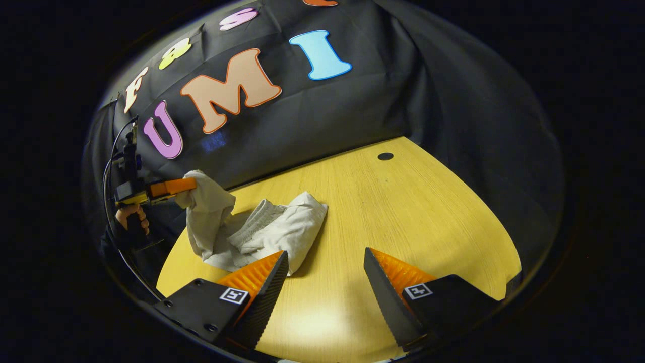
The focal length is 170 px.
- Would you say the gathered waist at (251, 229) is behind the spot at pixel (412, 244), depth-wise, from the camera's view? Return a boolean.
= true
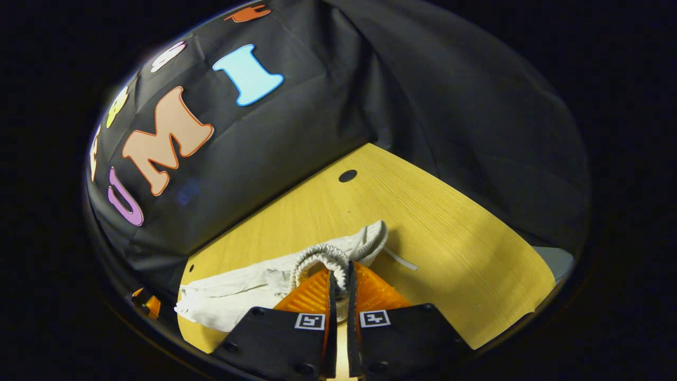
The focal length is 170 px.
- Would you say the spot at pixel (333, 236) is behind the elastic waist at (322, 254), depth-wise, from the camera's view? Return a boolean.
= true
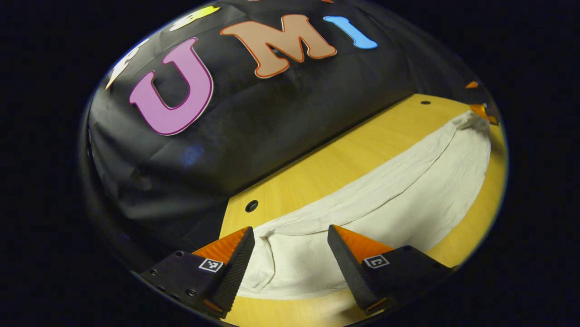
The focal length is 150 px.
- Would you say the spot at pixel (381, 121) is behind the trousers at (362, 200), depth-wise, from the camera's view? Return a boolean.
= true
